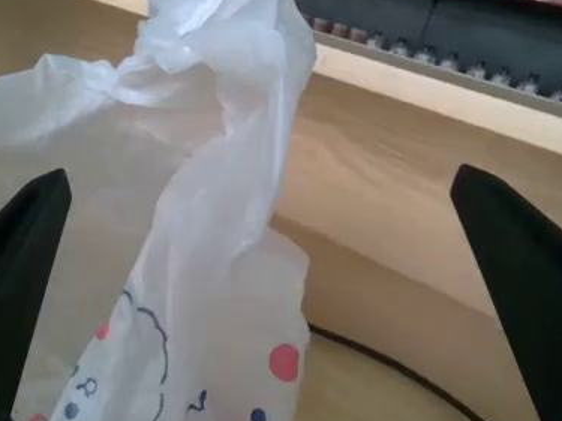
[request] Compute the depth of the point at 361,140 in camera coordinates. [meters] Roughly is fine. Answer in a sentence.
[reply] Relative to the camera, the point at 361,140 sits at a depth of 0.42 m.
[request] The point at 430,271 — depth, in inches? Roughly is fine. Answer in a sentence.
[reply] The camera is separated from the point at 430,271 by 17 in.
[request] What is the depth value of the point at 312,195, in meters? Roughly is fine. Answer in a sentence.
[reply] From where the picture was taken, the point at 312,195 is about 0.45 m away.
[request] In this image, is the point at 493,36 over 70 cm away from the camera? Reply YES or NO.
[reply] YES.
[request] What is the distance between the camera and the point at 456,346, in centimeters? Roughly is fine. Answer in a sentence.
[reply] The estimated depth of the point at 456,346 from the camera is 39 cm.
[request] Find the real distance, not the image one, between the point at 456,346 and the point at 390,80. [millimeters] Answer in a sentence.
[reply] Taking depth into account, the point at 456,346 and the point at 390,80 are 213 mm apart.
